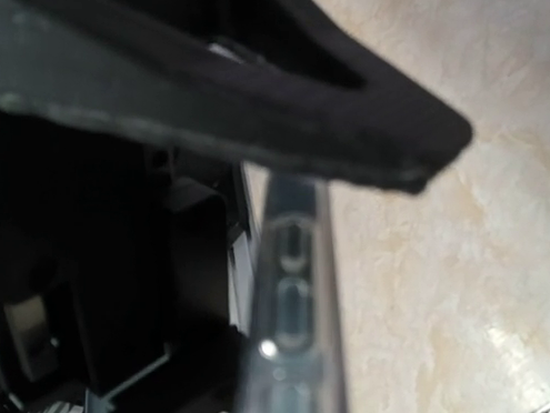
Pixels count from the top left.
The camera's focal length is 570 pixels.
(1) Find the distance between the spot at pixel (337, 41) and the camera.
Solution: From the lens, the spot at pixel (337, 41) is about 9.2 cm away.
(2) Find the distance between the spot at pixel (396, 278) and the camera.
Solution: From the lens, the spot at pixel (396, 278) is about 34.4 cm away.
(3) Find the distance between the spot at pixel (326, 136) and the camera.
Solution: From the lens, the spot at pixel (326, 136) is about 7.0 cm away.
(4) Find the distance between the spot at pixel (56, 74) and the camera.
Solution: From the lens, the spot at pixel (56, 74) is about 7.5 cm away.
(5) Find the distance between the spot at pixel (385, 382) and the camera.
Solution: From the lens, the spot at pixel (385, 382) is about 32.2 cm away.
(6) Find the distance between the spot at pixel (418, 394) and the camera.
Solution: From the lens, the spot at pixel (418, 394) is about 29.6 cm away.
